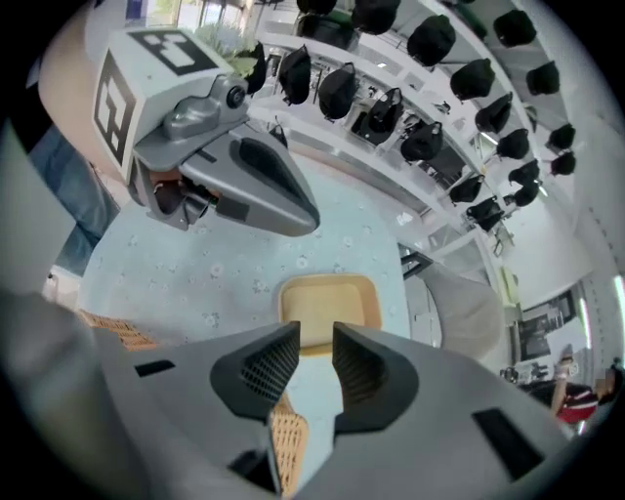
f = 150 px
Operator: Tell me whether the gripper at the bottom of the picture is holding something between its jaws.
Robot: No, its jaws are open with nothing between them.
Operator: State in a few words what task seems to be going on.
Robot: Tabletop manipulation with two grippers
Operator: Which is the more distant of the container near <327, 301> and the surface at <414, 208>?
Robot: the surface at <414, 208>
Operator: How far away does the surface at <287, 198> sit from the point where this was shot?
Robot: approx. 10.4 centimeters
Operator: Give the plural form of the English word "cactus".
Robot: Cacti or cactuses
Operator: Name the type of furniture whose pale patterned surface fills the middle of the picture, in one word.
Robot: Table
